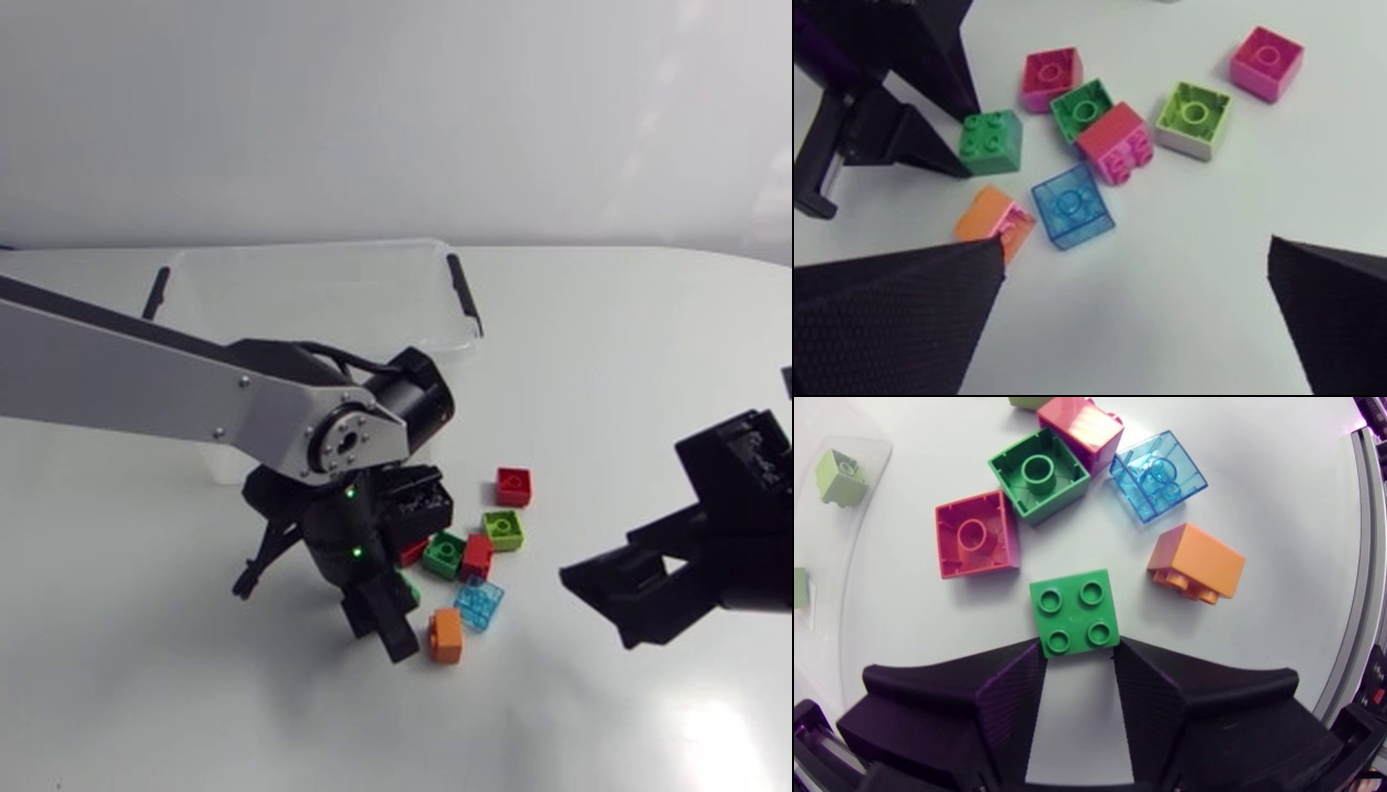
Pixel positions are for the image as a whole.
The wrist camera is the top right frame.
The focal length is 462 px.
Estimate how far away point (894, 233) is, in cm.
25.3
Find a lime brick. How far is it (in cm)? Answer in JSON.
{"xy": [1194, 120], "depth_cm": 24.8}
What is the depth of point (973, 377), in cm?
20.3
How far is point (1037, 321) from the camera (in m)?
0.215
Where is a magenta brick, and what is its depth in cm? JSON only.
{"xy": [1266, 61], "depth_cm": 25.8}
